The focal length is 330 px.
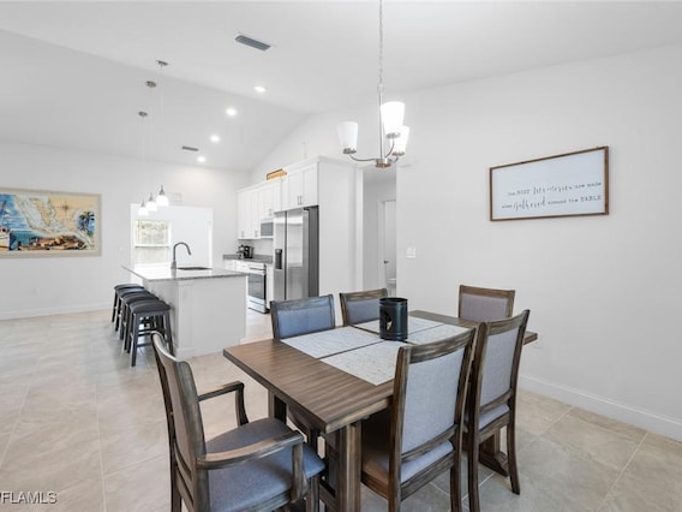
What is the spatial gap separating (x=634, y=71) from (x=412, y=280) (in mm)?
2522

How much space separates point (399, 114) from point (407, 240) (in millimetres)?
2085

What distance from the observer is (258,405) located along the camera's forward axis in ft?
8.92

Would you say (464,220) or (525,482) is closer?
(525,482)

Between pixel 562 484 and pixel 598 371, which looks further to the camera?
pixel 598 371

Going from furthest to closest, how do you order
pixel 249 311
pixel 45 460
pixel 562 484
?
pixel 249 311, pixel 45 460, pixel 562 484

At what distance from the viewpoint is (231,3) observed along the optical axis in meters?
2.59

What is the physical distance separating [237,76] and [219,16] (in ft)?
4.00

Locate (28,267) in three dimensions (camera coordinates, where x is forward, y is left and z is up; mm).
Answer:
(5793, 5134, -186)

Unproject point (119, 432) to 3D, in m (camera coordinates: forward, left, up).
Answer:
(2.38, 1.52, -1.21)

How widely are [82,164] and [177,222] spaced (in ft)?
6.47

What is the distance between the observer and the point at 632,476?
1.82 m

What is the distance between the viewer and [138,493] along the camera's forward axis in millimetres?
1814

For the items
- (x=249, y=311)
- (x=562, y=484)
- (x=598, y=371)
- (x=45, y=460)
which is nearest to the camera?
(x=562, y=484)

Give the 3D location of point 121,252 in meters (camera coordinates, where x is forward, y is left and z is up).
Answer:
(6.39, 4.02, 0.06)

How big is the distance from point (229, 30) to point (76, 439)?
3.36m

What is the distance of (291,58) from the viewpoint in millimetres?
3379

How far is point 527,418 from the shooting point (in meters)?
2.44

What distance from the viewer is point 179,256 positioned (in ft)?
24.5

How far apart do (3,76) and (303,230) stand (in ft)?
12.9

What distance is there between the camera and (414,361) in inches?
45.7

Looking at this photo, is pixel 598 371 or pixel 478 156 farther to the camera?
pixel 478 156

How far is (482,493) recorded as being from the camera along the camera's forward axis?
1.74m
